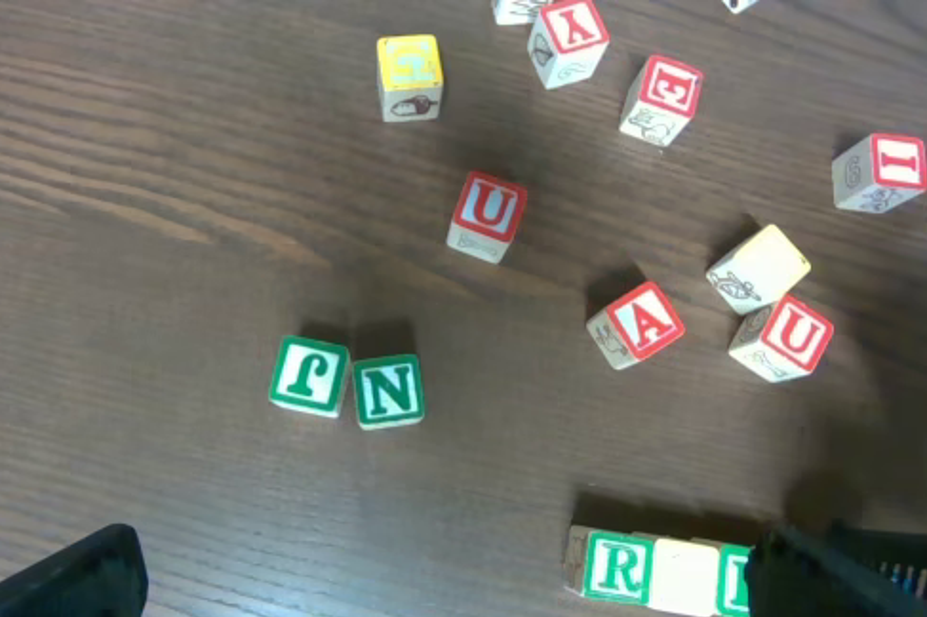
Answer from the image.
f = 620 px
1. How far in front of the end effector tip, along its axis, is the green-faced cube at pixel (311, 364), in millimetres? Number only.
170
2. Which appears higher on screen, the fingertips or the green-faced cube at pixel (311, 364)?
the green-faced cube at pixel (311, 364)
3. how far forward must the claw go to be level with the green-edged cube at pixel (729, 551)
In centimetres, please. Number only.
13.5
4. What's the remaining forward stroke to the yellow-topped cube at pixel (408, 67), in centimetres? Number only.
26.5
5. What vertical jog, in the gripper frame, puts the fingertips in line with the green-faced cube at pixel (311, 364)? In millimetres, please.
56 down
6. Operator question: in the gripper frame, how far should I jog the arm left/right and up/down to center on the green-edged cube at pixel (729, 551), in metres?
0.130 to the right, then 0.131 down
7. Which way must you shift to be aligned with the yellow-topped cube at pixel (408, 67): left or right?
left
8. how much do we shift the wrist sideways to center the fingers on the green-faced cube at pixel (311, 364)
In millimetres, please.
56 to the left
